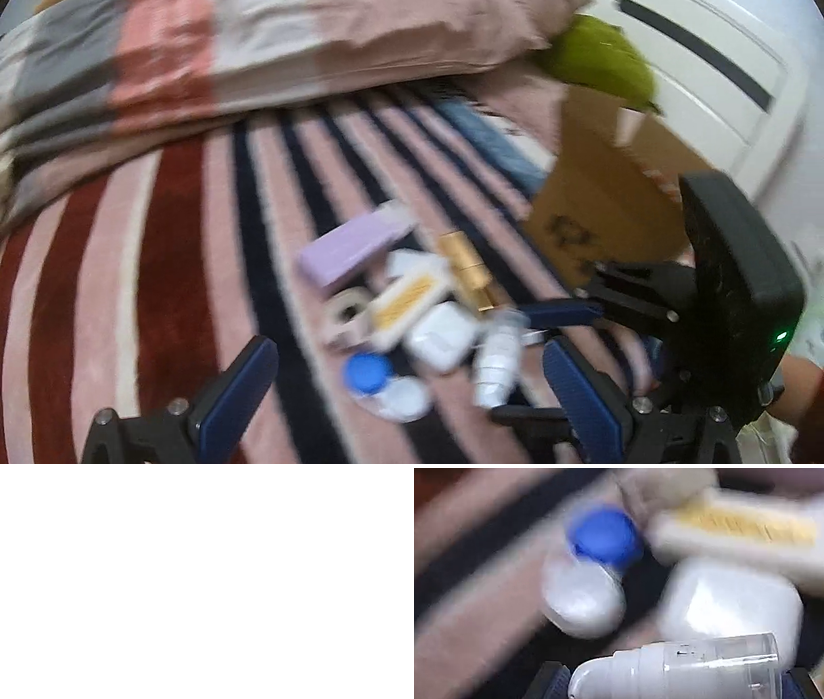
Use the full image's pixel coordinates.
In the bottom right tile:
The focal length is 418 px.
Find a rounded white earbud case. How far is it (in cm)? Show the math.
Location: (728, 600)
Edges: (665, 594), (800, 626)
Apparent size = √((800 − 665)² + (626 − 594)²) = 139 px
Actual size ≈ 5.5 cm
Depth = focal length × actual size / apparent size = 418 × 5.5 / 139 = 16.5 cm
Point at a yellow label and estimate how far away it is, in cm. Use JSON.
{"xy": [748, 528], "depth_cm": 17.7}
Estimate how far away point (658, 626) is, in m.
0.170
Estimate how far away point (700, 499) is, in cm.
18.8
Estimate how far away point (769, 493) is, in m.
0.215
